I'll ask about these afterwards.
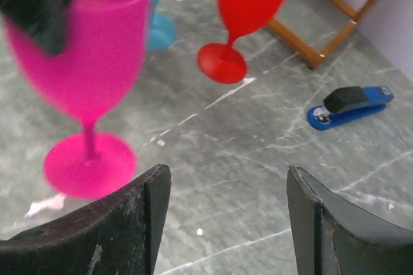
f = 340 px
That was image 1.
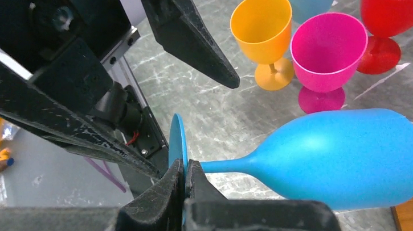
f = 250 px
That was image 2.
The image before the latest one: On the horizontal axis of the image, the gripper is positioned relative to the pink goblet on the right.
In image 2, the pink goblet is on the right.
